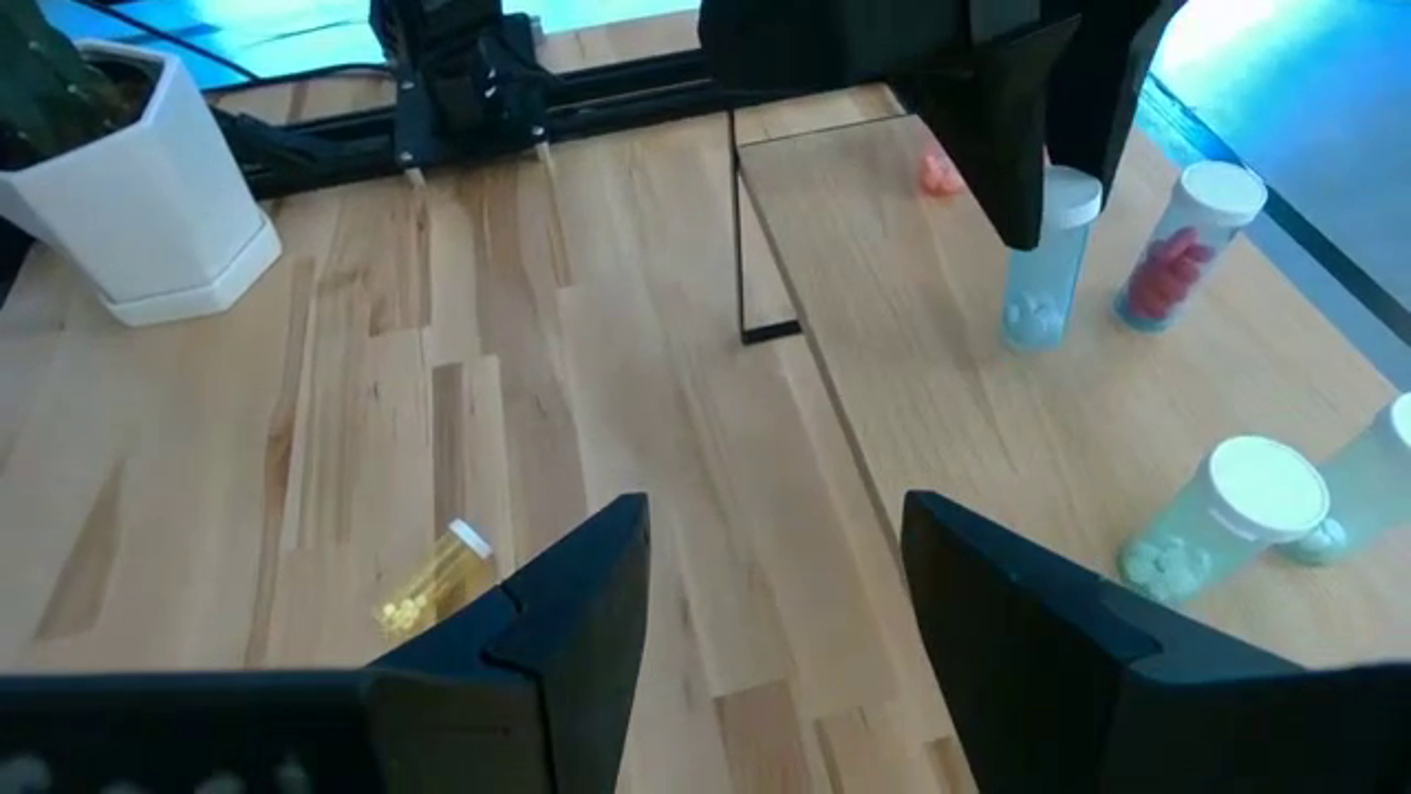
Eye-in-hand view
(1) How wide is the white cap at pixel 1218,186, so I know how far to open the claw?
Solution: roughly 1.1 in
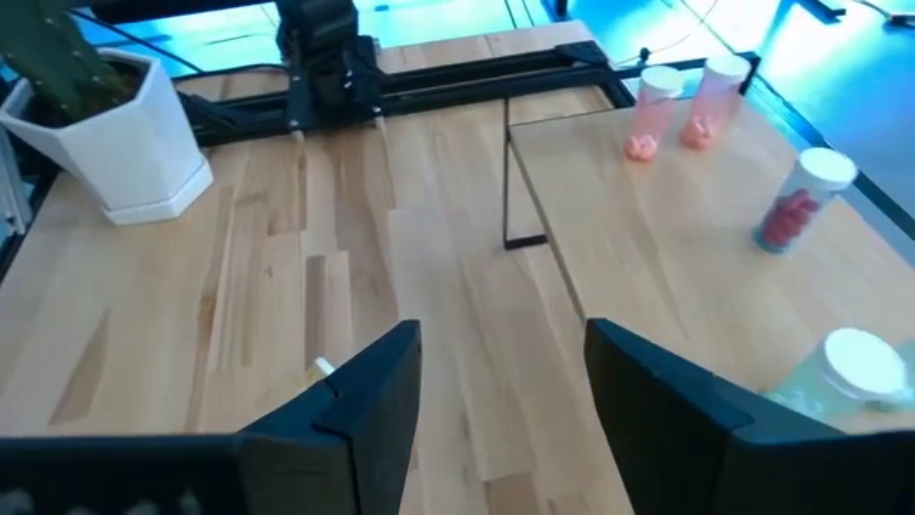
(2) How wide is the pink bottle at pixel 662,79, so I know how far to open the claw?
Solution: roughly 1.0 in
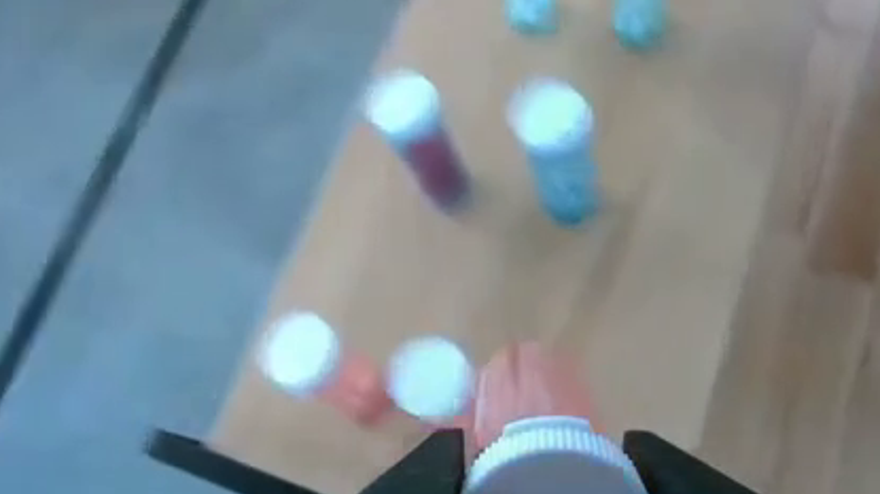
(3) How wide is the bottle at pixel 546,113, so I know how far to open the claw?
Solution: roughly 0.9 in
